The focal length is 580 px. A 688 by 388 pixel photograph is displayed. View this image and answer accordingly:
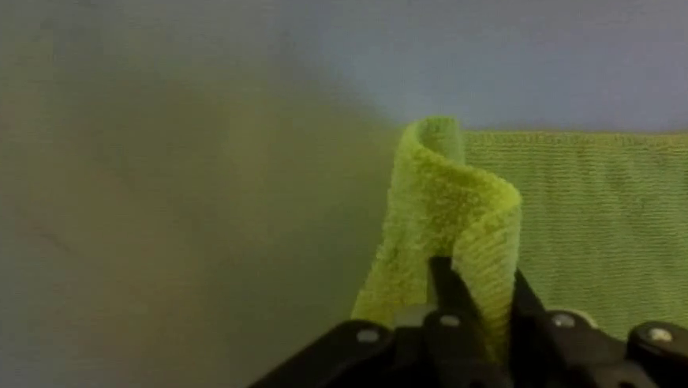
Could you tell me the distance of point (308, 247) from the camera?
0.643 ft

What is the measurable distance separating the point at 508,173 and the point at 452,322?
106 mm

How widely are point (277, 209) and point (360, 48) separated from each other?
0.063 m

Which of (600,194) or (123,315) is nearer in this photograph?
(123,315)

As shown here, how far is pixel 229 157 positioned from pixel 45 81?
5.6cm

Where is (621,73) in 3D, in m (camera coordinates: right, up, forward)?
(0.114, 0.050, 0.236)

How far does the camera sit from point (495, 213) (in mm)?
154

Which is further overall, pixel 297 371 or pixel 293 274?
pixel 293 274

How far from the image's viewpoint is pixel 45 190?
0.567 ft

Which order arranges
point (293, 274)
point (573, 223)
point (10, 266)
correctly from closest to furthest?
point (10, 266) → point (293, 274) → point (573, 223)

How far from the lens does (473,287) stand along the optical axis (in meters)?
0.147

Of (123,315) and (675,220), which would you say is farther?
(675,220)

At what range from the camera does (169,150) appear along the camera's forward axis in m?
0.183

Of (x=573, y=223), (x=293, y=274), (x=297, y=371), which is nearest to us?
(x=297, y=371)

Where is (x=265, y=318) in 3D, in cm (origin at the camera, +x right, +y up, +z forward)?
(-2.6, -4.1, 19.1)

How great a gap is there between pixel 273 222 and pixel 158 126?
0.046 metres

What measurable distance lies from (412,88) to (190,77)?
0.076m

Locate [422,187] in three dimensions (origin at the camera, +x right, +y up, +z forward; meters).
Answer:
(0.023, 0.002, 0.168)

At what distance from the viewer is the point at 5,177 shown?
17.0 centimetres

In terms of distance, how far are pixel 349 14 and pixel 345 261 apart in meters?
0.085

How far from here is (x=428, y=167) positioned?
16.7cm

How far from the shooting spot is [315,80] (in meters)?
0.198

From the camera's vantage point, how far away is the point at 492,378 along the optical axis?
9.8cm
